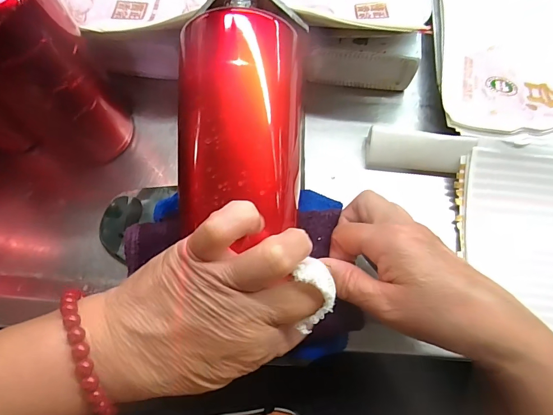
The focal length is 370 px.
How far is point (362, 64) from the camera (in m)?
0.351
